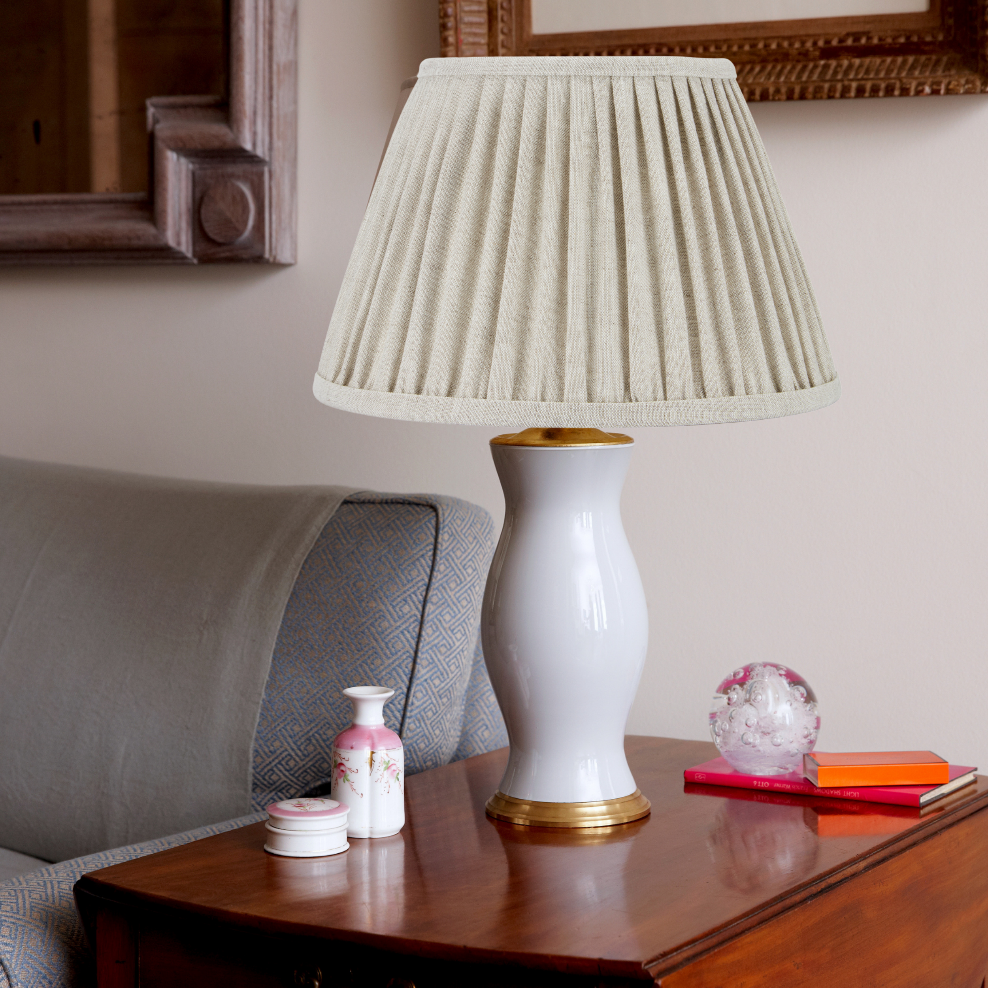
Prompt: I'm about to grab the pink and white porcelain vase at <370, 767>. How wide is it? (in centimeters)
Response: 5.0 cm.

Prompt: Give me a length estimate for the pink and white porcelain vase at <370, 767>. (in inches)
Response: 4.3 in.

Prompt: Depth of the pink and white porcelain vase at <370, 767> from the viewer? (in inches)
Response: 50.7 in.

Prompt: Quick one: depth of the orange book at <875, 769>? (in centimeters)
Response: 136.2 cm.

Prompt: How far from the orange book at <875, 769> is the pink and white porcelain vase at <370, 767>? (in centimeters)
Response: 38.7 cm.

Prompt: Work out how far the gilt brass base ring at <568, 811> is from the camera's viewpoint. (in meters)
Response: 1.294 m.

